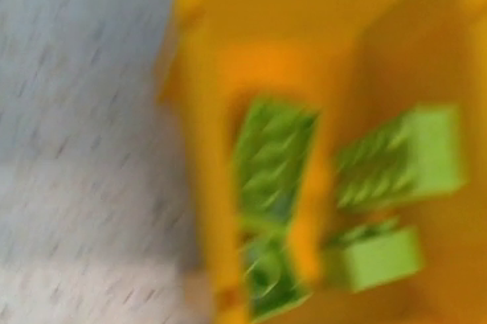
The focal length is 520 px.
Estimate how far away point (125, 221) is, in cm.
22.8
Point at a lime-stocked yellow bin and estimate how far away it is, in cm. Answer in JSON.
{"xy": [361, 23], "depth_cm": 24.4}
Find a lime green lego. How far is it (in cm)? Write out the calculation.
Pixel: (408, 162)
Edge pixels: (391, 122), (405, 202)
Size in the image = √((405 - 391)² + (202 - 122)²) = 81 px
Real size ≈ 3.2 cm
Depth = focal length · real size / size in the image = 520 · 3.2 / 81 = 20.5 cm
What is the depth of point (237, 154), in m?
0.22
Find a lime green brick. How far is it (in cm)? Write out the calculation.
Pixel: (275, 291)
Edge pixels: (255, 237), (282, 310)
Size in the image = √((282 - 255)² + (310 - 237)²) = 78 px
Real size ≈ 3.3 cm
Depth = focal length · real size / size in the image = 520 · 3.3 / 78 = 22.0 cm
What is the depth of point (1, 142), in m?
0.22
